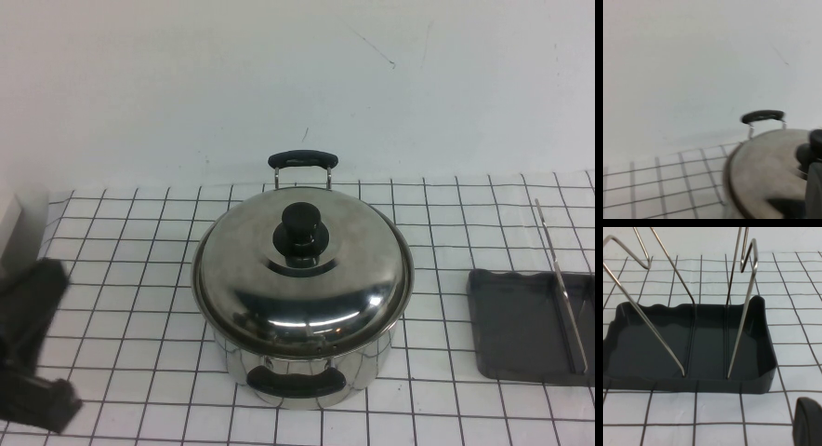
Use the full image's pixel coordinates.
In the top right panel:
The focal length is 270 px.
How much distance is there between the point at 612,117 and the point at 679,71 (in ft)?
0.465

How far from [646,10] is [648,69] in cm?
9.4

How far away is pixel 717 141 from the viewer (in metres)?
0.612

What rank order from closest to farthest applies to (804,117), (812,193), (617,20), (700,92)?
(812,193) → (617,20) → (700,92) → (804,117)

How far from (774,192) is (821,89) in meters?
0.425

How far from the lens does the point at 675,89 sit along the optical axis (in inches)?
20.02

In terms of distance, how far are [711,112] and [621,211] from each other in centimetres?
24.4

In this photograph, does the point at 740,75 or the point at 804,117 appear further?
the point at 804,117

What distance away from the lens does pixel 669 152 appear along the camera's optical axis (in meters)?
0.574

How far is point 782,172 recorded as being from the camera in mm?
329

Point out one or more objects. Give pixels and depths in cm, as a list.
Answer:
- lid (769,168): 33.9 cm

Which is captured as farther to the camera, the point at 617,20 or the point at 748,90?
the point at 748,90

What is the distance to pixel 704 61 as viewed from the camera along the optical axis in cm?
50.2

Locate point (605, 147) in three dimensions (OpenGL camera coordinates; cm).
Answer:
(-19.5, -6.9, -51.3)

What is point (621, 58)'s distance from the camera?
0.447 metres

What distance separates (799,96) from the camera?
645 mm

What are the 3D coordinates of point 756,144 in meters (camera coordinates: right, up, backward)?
(0.063, -0.052, -0.399)

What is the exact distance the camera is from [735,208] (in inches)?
12.43
